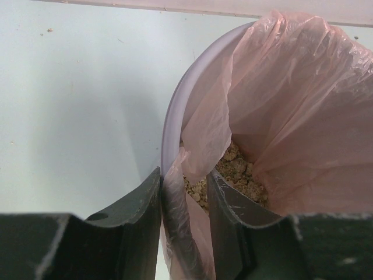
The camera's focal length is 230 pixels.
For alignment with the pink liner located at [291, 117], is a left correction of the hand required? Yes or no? No.
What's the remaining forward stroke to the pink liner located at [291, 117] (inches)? 2.5 in in the pointing direction.
